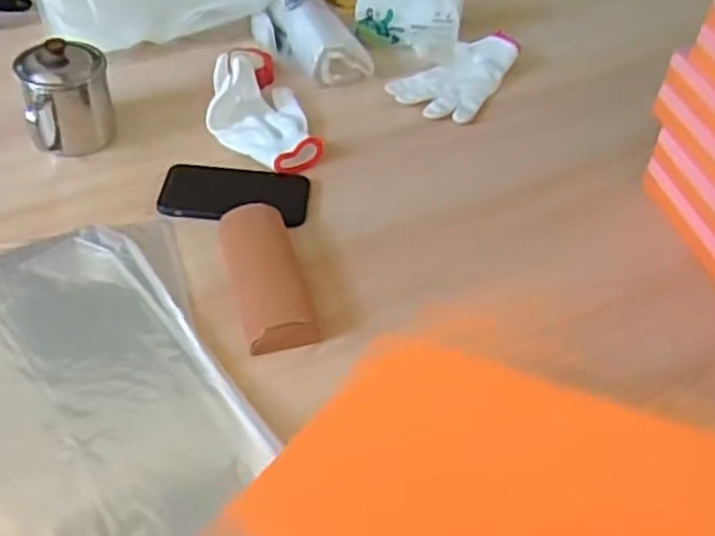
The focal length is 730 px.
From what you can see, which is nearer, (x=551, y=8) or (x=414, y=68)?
(x=414, y=68)

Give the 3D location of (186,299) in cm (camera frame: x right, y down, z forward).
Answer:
(-15.8, 2.9, 67.8)

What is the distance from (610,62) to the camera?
1.09 meters

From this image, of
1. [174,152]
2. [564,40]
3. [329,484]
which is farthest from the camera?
[564,40]

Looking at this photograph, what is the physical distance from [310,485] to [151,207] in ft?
1.36

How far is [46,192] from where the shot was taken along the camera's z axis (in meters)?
0.79

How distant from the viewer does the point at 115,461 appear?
0.56m

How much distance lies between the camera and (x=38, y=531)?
0.51 metres

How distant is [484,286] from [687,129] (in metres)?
0.33

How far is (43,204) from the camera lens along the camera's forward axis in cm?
78.3

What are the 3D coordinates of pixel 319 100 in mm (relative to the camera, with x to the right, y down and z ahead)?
(-50, -222, 973)

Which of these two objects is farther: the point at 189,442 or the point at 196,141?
the point at 196,141

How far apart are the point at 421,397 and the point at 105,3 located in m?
0.76

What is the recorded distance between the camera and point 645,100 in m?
0.99

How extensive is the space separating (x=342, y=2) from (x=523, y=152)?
1.423 feet

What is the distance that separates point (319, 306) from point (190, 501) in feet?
0.75

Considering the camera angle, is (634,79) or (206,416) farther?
(634,79)

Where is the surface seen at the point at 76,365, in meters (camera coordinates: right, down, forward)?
(-0.238, 0.083, 0.620)

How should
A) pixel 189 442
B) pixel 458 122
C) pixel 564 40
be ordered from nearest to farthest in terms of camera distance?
1. pixel 189 442
2. pixel 458 122
3. pixel 564 40

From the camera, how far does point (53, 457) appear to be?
0.56 metres

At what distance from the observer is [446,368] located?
48.4 cm

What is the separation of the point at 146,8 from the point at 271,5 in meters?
0.17

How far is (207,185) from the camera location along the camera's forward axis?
0.80 m
